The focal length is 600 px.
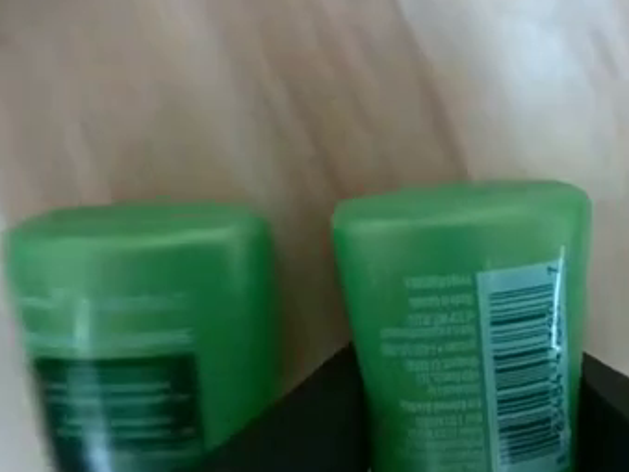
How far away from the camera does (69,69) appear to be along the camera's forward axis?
0.11m

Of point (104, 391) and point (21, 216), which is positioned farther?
point (21, 216)

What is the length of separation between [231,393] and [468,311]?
36 mm

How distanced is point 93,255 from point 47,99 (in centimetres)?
3.8

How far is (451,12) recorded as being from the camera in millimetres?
95

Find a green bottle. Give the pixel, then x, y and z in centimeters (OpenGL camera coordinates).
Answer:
[468,378], at (2.1, -1.9, -7.8)

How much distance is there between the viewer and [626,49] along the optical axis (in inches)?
3.62

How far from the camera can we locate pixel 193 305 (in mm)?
84

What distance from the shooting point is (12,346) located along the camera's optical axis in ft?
0.39

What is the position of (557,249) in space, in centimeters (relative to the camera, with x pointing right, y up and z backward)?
(3.2, -0.2, -7.6)

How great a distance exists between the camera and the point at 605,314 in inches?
3.97

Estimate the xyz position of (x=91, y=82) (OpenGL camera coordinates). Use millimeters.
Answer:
(-36, 25, -107)

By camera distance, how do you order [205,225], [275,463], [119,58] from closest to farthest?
[275,463], [205,225], [119,58]

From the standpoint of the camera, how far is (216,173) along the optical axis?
0.351 ft

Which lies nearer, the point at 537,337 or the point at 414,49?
the point at 537,337

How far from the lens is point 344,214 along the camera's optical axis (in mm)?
85

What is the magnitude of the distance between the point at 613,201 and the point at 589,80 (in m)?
0.02

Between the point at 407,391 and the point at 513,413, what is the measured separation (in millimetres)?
15
